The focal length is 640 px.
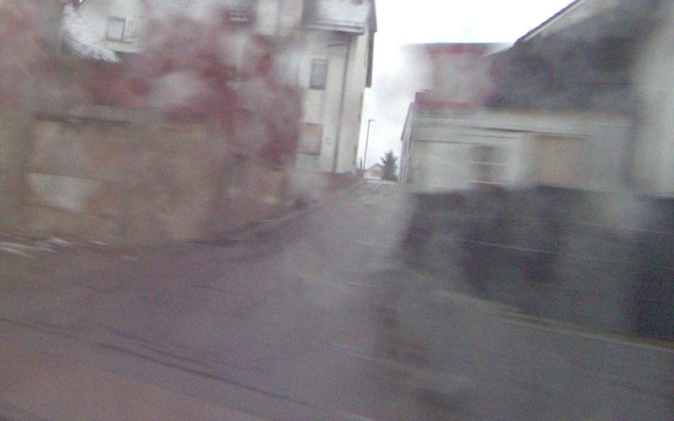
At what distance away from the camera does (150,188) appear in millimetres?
10400

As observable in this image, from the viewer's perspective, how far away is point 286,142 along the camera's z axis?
53.9 feet

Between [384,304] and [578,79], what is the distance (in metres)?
4.43

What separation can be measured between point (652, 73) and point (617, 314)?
5.48 metres

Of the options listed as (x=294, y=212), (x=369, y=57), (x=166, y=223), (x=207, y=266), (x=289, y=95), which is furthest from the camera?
(x=294, y=212)

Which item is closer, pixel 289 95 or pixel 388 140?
pixel 388 140

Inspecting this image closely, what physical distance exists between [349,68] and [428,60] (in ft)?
75.4

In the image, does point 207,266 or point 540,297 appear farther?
point 207,266

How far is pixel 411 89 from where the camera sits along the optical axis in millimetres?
5782

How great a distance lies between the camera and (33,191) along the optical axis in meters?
10.4

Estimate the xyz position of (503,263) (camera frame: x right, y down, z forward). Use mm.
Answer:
(1124, 353, 4686)

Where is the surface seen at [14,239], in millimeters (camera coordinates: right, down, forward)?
(-5229, 473, 9712)

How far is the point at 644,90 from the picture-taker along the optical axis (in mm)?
9165

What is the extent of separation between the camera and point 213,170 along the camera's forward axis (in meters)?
11.2

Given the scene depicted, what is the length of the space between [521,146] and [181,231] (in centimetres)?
541

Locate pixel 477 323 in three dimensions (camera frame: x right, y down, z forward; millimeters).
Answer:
(1030, 814, 5071)

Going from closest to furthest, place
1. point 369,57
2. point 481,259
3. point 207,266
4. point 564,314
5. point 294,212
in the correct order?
point 564,314 < point 481,259 < point 369,57 < point 207,266 < point 294,212

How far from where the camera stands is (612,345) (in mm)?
4092

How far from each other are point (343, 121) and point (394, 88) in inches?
887

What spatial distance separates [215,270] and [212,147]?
2.88 metres

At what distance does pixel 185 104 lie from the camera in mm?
10427

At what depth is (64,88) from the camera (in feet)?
34.2

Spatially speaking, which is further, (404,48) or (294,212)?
(294,212)
